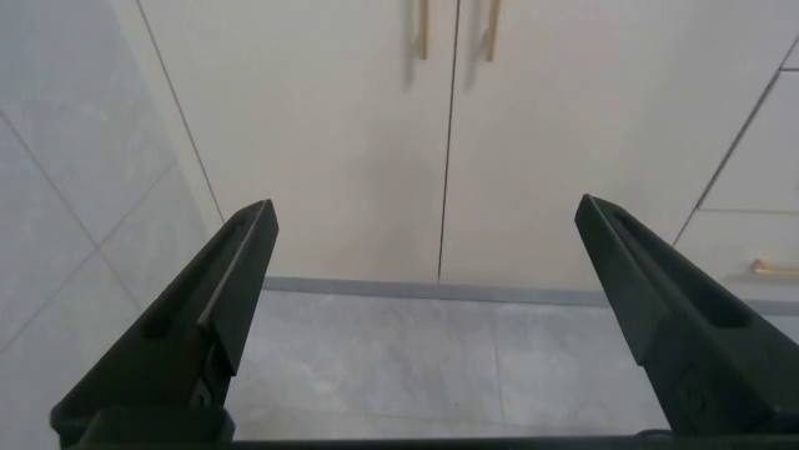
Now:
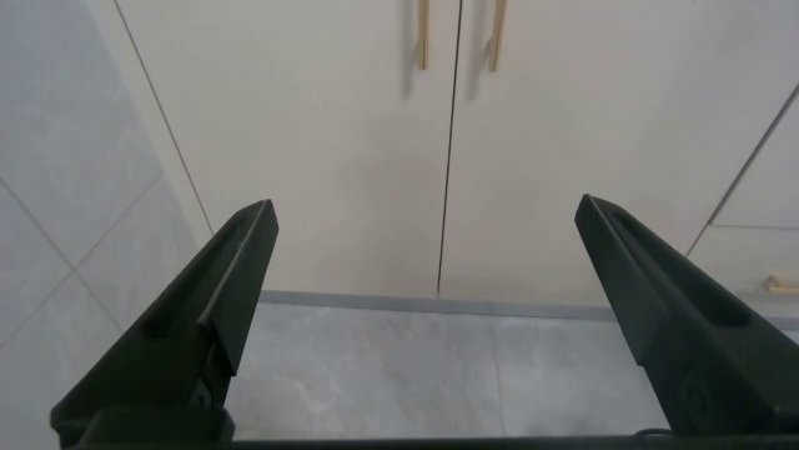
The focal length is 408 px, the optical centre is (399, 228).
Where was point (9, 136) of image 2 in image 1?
[41, 122]
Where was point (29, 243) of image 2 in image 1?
[57, 221]
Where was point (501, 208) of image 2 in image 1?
[498, 194]
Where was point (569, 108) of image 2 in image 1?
[562, 96]
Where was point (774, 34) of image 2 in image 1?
[751, 25]
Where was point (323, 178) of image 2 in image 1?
[329, 165]
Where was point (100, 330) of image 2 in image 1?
[119, 308]
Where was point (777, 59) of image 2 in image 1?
[755, 49]
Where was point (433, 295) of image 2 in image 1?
[434, 281]
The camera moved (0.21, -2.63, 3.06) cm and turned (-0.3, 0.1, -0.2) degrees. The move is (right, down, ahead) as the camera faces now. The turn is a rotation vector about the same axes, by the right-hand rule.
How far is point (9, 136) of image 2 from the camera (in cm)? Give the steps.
In image 1: (41, 122)
Lens distortion: small
Corrected for the turn = (41, 122) rotated by (0.3, -0.1, 0.2) degrees = (40, 118)
Shift in x = 40 - 9 = 31 px
Pixels from centre = 40 - 399 = -359 px
Depth = (focal length * move right - pixels from centre * move ahead) / shift = (408 * 0.21 - (-359) * 3.06) / 31 = (85.68 - (-1098.54)) / 31 = 1184.22 / 31 = 38.2 cm
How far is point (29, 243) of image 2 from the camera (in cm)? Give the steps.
In image 1: (57, 221)
Lens distortion: small
Corrected for the turn = (57, 221) rotated by (0.3, -0.1, 0.2) degrees = (56, 218)
Shift in x = 56 - 29 = 27 px
Pixels from centre = 56 - 399 = -343 px
Depth = (focal length * move right - pixels from centre * move ahead) / shift = (408 * 0.21 - (-343) * 3.06) / 27 = (85.68 - (-1049.58)) / 27 = 1135.26 / 27 = 42.0 cm
